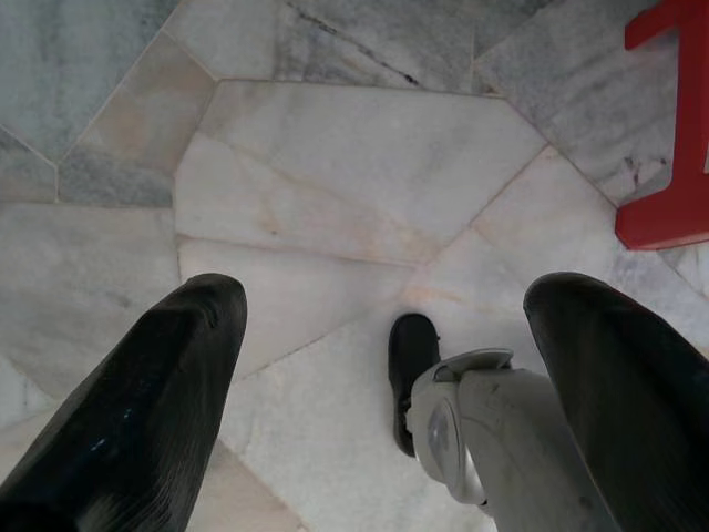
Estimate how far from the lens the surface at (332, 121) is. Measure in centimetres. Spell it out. Sixty-four centimetres.
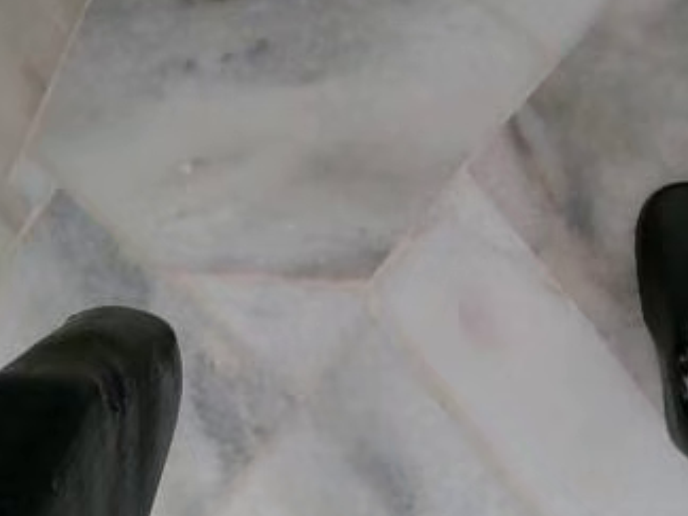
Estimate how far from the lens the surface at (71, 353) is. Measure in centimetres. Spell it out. Eight centimetres.
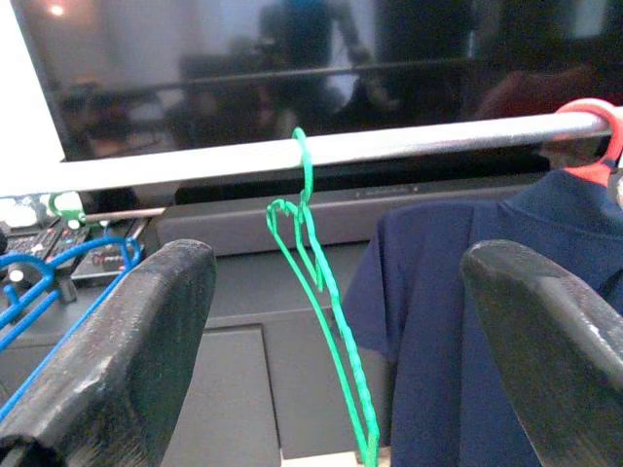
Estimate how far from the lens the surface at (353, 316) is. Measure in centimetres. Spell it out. Fifty centimetres.
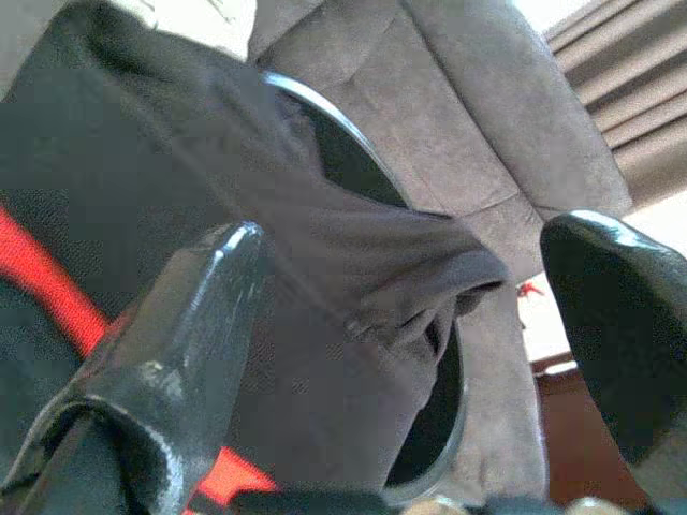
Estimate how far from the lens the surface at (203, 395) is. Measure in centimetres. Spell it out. Six centimetres.
